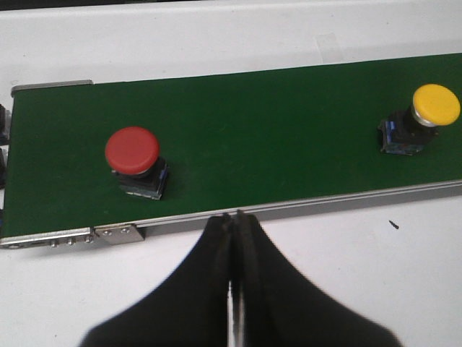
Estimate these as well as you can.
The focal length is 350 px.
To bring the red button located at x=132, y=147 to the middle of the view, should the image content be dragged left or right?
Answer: Right.
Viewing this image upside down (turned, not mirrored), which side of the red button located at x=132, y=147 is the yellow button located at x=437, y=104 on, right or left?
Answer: Left.
